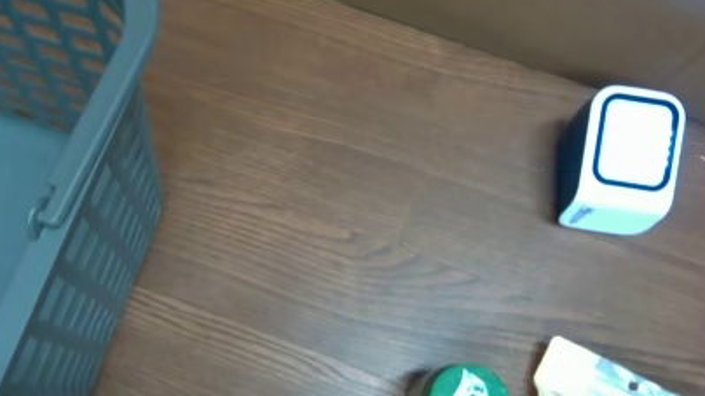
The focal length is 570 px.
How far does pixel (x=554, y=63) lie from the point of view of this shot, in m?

0.652 meters.

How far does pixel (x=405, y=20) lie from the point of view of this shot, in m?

0.659 meters.

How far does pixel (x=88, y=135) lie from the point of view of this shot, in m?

0.272 meters.

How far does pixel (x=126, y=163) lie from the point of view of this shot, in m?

0.367 meters.

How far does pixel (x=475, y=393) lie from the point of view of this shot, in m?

0.434 meters.

